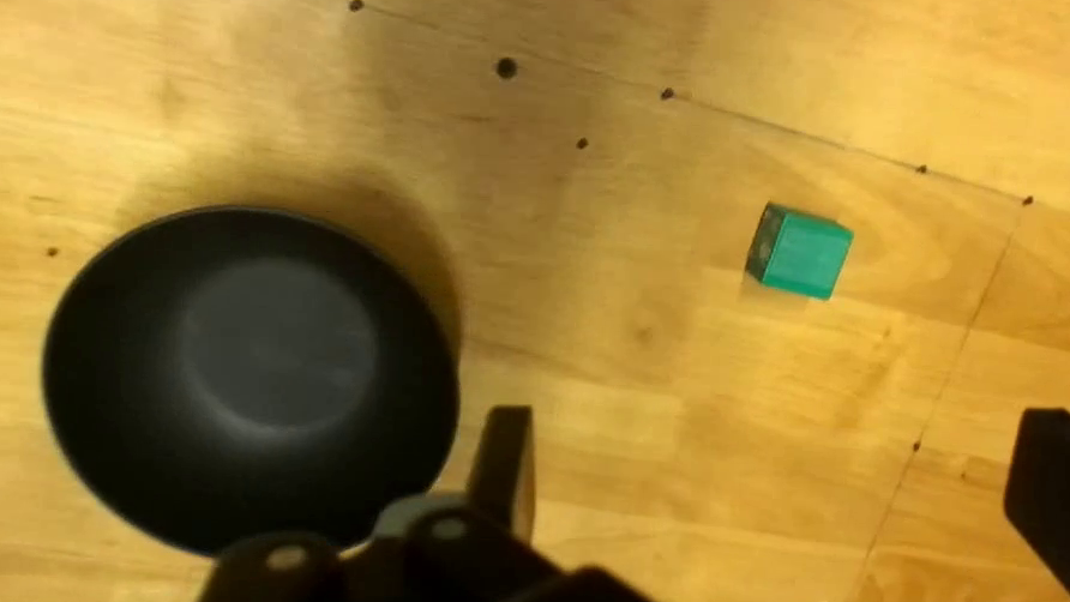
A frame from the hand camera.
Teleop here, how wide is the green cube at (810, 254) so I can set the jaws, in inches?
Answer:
1.8 in
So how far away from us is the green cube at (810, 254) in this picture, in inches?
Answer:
17.3 in
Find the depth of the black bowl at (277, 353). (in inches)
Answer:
16.9 in
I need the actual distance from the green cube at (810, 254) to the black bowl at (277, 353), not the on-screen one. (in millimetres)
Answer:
267 mm
